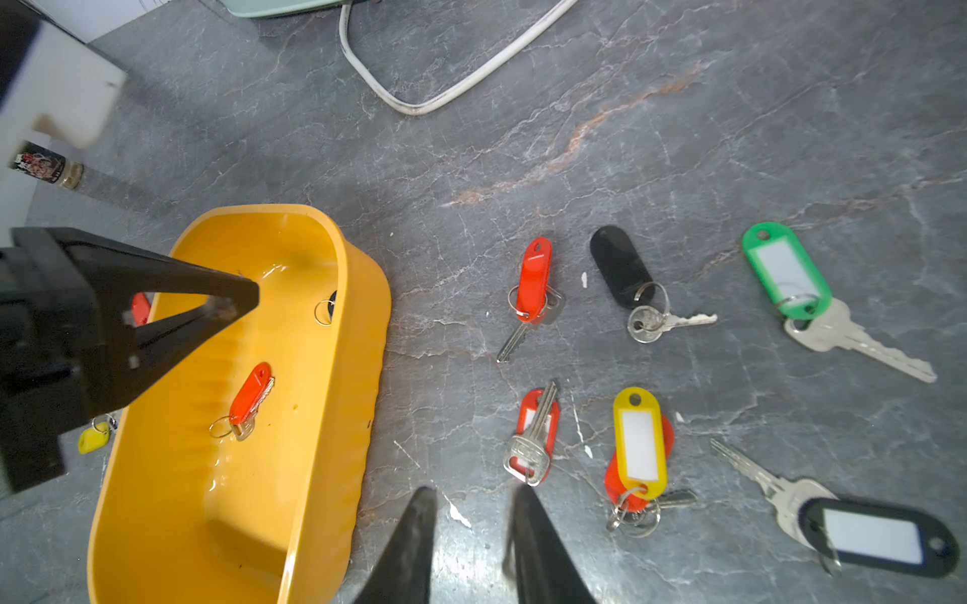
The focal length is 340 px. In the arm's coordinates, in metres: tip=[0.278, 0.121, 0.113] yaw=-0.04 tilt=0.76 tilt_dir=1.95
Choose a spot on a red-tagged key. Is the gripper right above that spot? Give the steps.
Red-tagged key: at (529, 407)
Going straight down, the gripper lands at: (542, 436)
Error right in the image ≈ -0.008 m
Error up in the image ≈ 0.014 m
Image right, in the arm's axes = (cos(yaw), sin(yaw)) = (cos(-0.04), sin(-0.04)) = (0.999, -0.040)
Image up, in the arm's axes = (-sin(yaw), cos(yaw)) = (0.040, 0.999)
Move = error right * image right + error up * image up = -0.008 * (0.999, -0.040) + 0.014 * (0.040, 0.999) = (-0.007, 0.014) m
Goal = tip + move = (0.278, 0.121) + (-0.007, 0.014) = (0.271, 0.135) m
Distance to move = sqrt((-0.007)^2 + 0.014^2) = 0.016 m
Lined up (within 0.02 m)? 0.016 < 0.02, so yes
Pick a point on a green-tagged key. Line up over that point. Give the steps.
Green-tagged key: at (797, 288)
Going straight down, the gripper lands at: (542, 436)
Error right in the image ≈ 0.123 m
Error up in the image ≈ 0.070 m
Image right, in the arm's axes = (cos(yaw), sin(yaw)) = (cos(-0.04), sin(-0.04)) = (0.999, -0.040)
Image up, in the arm's axes = (-sin(yaw), cos(yaw)) = (0.040, 0.999)
Move = error right * image right + error up * image up = 0.123 * (0.999, -0.040) + 0.070 * (0.040, 0.999) = (0.126, 0.065) m
Goal = tip + move = (0.278, 0.121) + (0.126, 0.065) = (0.404, 0.186) m
Distance to move = sqrt(0.126^2 + 0.065^2) = 0.142 m
Lined up before the move (within 0.02 m)? 0.142 >= 0.02, so no
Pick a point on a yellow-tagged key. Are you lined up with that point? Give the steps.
Yellow-tagged key: at (639, 437)
Going straight down, the gripper lands at: (542, 436)
Error right in the image ≈ 0.050 m
Error up in the image ≈ 0.003 m
Image right, in the arm's axes = (cos(yaw), sin(yaw)) = (cos(-0.04), sin(-0.04)) = (0.999, -0.040)
Image up, in the arm's axes = (-sin(yaw), cos(yaw)) = (0.040, 0.999)
Move = error right * image right + error up * image up = 0.050 * (0.999, -0.040) + 0.003 * (0.040, 0.999) = (0.050, 0.001) m
Goal = tip + move = (0.278, 0.121) + (0.050, 0.001) = (0.328, 0.122) m
Distance to move = sqrt(0.050^2 + 0.001^2) = 0.050 m
Lined up (within 0.02 m)? 0.050 >= 0.02, so no
